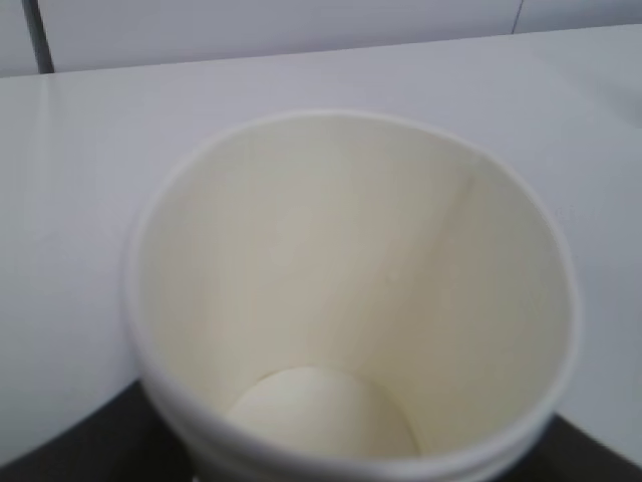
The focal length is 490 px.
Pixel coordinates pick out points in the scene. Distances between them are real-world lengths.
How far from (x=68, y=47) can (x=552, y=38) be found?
400mm

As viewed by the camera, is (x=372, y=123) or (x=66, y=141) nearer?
(x=372, y=123)

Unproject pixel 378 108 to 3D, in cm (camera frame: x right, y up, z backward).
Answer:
(3.6, 7.2, -30.6)

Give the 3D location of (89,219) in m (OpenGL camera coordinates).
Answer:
(-0.093, 0.002, -0.201)

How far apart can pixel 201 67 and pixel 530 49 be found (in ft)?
0.909

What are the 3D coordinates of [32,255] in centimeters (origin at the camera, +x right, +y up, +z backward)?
(-10.6, -1.1, -18.2)

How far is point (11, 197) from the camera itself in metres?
0.207

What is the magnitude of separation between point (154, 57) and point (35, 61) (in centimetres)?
7.0

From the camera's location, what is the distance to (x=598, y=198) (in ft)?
0.814

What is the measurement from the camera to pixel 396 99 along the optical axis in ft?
1.047

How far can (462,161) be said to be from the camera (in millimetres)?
101

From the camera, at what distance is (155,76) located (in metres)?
0.312

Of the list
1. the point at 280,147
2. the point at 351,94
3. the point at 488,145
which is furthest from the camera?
the point at 351,94

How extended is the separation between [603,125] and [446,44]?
0.491 feet

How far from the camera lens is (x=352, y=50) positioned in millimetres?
382

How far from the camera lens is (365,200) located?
0.110 m

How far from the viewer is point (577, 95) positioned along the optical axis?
1.156ft

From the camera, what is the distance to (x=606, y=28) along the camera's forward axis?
50.3cm

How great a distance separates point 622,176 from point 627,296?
10.1 cm

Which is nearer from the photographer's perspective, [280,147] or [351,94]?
[280,147]

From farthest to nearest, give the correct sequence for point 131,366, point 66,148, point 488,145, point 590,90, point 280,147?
point 590,90 → point 488,145 → point 66,148 → point 131,366 → point 280,147
